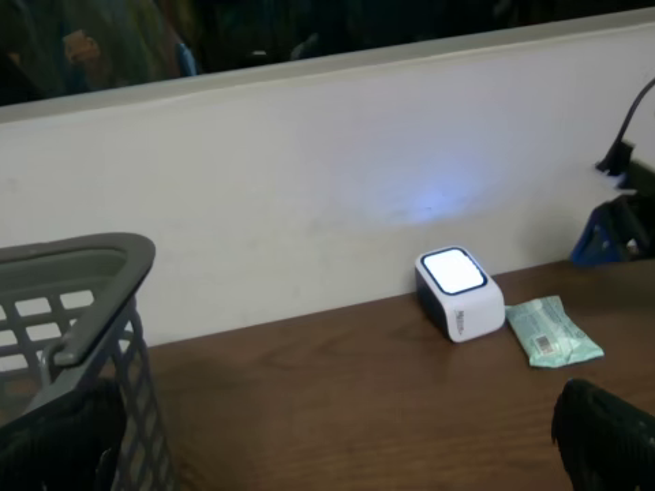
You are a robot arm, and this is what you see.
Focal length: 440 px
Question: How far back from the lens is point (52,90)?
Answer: About 58.6 cm from the camera.

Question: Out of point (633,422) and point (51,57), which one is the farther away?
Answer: Point (51,57), by depth.

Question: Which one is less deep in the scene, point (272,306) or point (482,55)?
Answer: Point (482,55), it seems.

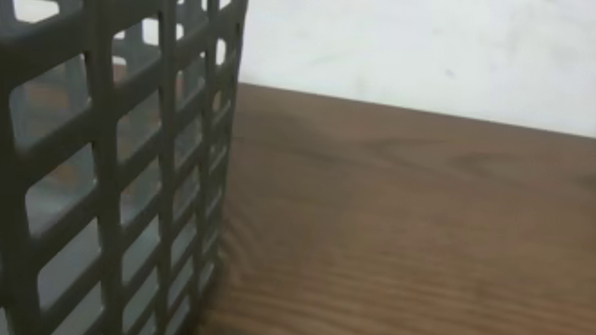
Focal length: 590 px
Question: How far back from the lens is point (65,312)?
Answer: About 15.7 cm from the camera.

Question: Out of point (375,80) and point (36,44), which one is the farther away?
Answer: Point (375,80), by depth.

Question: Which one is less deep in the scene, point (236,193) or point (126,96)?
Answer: Point (126,96), it seems.

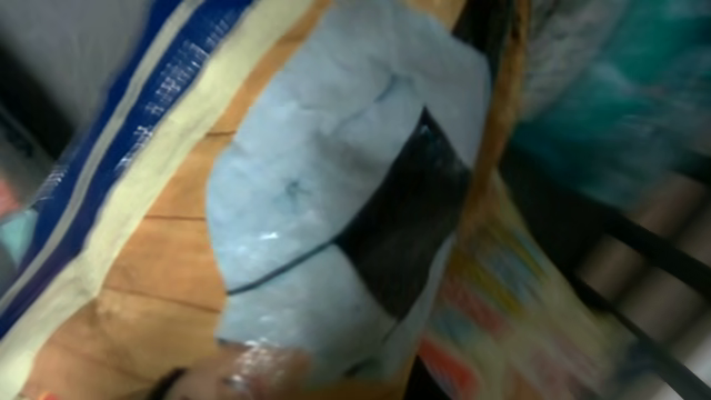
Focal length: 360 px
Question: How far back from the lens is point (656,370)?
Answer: About 13.6 cm from the camera.

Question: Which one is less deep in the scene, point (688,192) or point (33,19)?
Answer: Point (33,19), it seems.

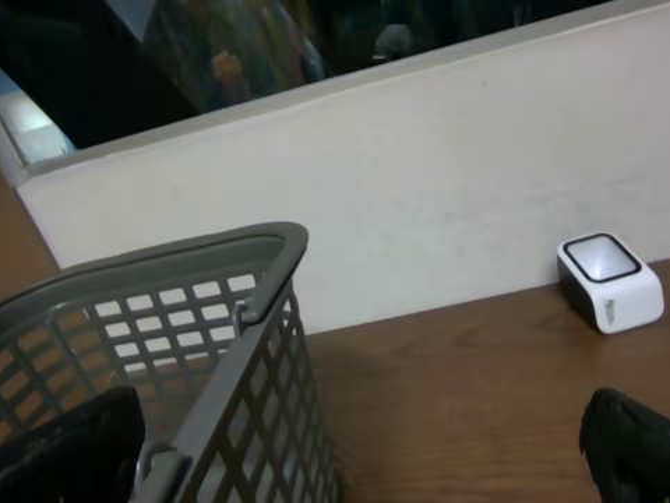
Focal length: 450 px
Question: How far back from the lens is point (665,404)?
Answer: About 42.5 cm from the camera.

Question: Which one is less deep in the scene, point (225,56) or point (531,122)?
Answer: Point (531,122), it seems.

